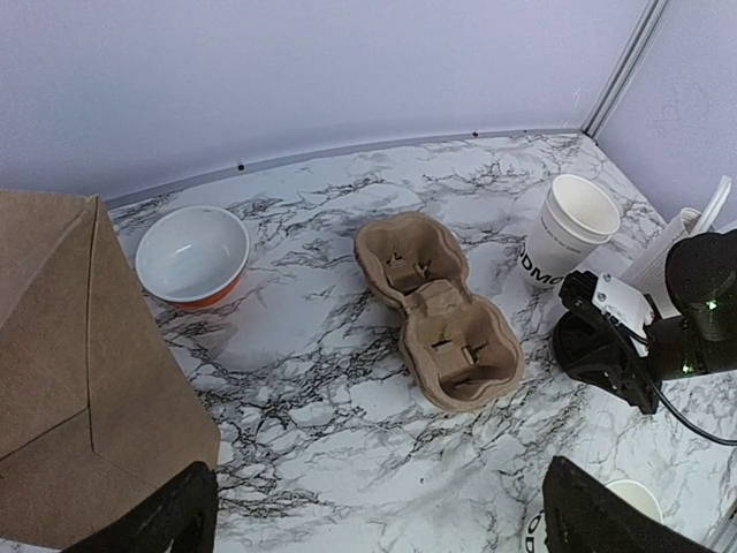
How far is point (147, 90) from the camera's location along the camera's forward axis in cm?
37.0

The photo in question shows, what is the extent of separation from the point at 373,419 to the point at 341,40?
44.5 centimetres

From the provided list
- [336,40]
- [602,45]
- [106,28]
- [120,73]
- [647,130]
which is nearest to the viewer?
[106,28]

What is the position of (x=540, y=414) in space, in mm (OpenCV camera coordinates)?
(172, 135, 365)

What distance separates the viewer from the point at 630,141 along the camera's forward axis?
2.278 feet

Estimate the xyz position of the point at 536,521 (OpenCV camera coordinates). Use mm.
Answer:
(146, 215, 288)

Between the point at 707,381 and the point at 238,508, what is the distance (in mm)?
622

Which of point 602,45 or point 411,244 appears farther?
point 602,45

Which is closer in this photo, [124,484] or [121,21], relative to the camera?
[124,484]

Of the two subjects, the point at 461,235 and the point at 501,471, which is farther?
the point at 461,235

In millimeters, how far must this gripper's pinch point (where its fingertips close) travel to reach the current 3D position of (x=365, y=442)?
252

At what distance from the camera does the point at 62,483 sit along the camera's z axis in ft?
0.326

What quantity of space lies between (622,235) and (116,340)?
67.3 centimetres

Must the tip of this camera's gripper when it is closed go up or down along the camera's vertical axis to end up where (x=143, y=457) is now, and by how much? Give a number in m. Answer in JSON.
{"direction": "down", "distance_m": 0.039}

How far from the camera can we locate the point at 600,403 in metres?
0.380

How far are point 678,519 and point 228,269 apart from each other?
586mm

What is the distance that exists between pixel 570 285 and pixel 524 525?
22.7cm

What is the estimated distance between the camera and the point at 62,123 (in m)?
0.339

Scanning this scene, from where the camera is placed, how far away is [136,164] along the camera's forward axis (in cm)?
44.2

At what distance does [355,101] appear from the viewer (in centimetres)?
52.1

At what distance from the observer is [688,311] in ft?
0.682

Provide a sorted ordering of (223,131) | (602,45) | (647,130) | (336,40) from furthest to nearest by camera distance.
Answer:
1. (647,130)
2. (602,45)
3. (223,131)
4. (336,40)

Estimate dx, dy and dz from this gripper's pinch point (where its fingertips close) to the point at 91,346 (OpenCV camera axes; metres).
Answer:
(-0.111, -0.029, 0.029)

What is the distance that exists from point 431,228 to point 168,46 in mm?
368

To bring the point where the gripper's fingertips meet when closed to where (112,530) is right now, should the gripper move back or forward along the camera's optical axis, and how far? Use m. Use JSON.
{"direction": "back", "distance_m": 0.037}

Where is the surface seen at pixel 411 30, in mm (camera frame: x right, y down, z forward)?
(49, -344, 451)

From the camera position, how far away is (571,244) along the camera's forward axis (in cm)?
37.5
